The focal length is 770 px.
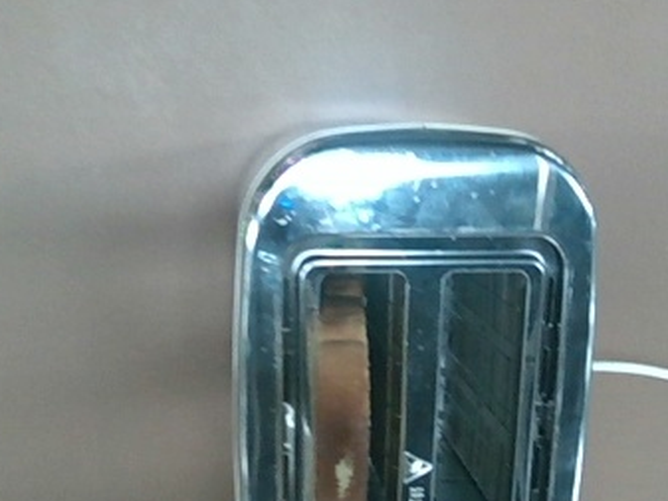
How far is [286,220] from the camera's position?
305mm

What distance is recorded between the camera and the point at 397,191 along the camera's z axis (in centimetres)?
30.7

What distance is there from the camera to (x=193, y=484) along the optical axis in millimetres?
508

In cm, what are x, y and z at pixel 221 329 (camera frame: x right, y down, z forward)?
(-7.3, 5.1, 49.5)

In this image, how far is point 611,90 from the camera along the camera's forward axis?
0.502 m

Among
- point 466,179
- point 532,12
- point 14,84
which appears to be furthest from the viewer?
point 532,12

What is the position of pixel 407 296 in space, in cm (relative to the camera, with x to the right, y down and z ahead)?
(3.0, 1.9, 31.6)

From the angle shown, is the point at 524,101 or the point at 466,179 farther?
the point at 524,101

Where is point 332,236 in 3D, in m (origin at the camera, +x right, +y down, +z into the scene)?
(-0.001, -0.005, 0.307)

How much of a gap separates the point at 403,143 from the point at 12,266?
11.19 inches

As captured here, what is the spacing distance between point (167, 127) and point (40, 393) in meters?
0.189

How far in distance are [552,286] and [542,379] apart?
43mm

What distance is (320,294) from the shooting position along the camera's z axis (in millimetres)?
321

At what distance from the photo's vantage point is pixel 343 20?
1.558ft

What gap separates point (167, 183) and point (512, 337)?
240mm

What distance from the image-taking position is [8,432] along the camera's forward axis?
0.488 metres

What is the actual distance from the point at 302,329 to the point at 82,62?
24.8cm

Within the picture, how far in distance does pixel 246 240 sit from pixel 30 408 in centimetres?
26.3

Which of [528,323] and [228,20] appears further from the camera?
[228,20]

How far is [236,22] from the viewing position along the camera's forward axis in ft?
1.533

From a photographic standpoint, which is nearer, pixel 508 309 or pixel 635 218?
pixel 508 309

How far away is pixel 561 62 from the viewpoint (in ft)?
1.625

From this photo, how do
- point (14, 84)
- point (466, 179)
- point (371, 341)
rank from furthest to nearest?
point (14, 84) → point (371, 341) → point (466, 179)
